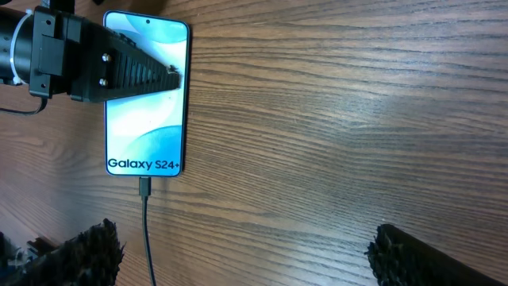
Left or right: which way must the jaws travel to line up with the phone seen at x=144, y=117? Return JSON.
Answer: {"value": "left"}
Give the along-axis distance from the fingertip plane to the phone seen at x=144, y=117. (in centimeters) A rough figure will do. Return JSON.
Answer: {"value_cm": 17}
